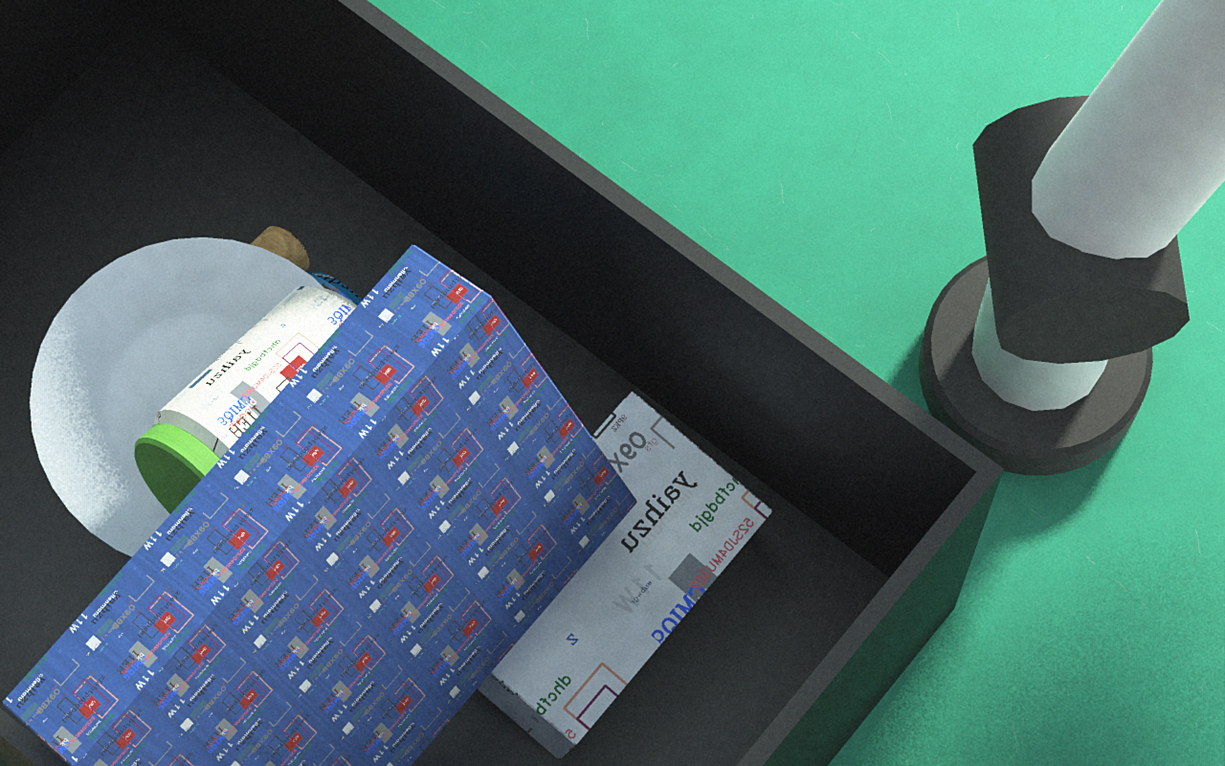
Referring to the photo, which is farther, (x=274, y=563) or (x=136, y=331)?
(x=136, y=331)

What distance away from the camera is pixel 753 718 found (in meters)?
1.658

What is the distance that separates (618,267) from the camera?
5.243 feet

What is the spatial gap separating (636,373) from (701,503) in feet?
0.354

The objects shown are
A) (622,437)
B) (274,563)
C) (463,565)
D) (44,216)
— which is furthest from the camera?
(44,216)

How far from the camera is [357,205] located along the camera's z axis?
5.806ft

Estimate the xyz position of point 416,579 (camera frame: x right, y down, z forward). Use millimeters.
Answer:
(-94, 95, 1485)

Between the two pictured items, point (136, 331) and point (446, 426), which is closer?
point (446, 426)

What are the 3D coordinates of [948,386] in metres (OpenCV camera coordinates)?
(0.185, 0.002, 1.696)

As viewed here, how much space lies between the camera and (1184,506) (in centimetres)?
170.7

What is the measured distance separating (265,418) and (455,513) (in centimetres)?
10.9

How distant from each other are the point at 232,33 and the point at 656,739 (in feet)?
1.510

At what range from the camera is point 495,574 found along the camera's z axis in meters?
1.530

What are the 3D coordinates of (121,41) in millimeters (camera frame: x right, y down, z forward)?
(-288, -200, 1808)

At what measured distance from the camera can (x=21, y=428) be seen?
1718 millimetres

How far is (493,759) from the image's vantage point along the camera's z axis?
5.409ft

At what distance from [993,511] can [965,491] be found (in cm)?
23.4

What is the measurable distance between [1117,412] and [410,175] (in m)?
0.411

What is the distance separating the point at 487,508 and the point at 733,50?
16.76 inches

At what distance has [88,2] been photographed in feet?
5.746

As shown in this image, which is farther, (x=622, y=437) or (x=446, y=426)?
(x=622, y=437)

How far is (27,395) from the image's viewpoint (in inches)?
67.91

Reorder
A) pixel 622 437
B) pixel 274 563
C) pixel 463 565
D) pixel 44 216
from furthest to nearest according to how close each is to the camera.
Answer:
1. pixel 44 216
2. pixel 622 437
3. pixel 463 565
4. pixel 274 563
